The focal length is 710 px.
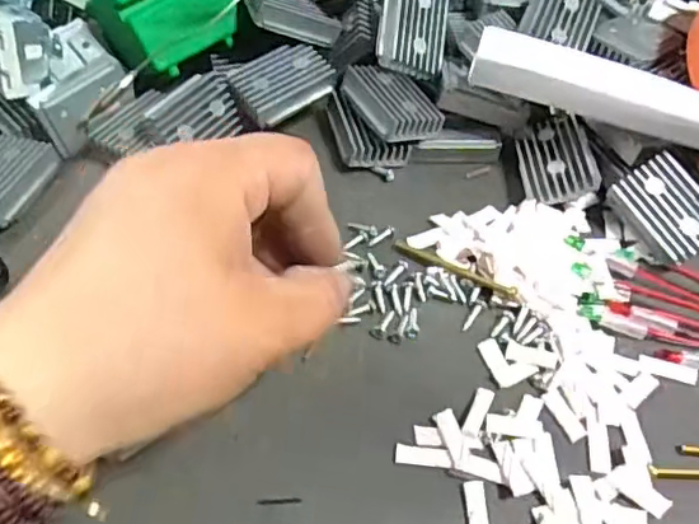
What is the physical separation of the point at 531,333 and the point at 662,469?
68 millimetres

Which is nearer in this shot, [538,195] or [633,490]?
[633,490]

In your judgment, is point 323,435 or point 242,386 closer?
point 242,386

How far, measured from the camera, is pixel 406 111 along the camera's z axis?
32.5cm

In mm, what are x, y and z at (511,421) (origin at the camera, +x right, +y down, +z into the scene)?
(60, 59, 264)

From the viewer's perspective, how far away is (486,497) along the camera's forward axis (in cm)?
24.6

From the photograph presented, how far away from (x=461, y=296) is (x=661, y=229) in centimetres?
9.4

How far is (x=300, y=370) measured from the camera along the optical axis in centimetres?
27.6

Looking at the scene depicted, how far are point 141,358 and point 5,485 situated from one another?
4.0cm

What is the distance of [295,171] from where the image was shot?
0.701 feet

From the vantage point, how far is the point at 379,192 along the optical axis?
1.117ft

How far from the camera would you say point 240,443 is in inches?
10.07

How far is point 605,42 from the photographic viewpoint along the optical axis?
0.342m

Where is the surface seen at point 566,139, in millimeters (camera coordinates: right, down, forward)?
(104, -59, 340)

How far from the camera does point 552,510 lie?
0.794 ft

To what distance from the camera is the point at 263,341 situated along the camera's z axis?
7.75 inches

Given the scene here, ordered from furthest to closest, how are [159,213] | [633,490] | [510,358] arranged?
[510,358] > [633,490] > [159,213]

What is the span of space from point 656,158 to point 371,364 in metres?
0.159

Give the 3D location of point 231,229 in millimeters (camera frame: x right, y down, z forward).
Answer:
(-32, -9, 194)

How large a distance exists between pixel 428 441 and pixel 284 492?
5.5 centimetres

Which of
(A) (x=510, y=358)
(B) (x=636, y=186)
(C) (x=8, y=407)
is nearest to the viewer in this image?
(C) (x=8, y=407)

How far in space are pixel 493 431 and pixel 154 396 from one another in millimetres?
135

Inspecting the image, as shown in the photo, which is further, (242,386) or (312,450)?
(312,450)
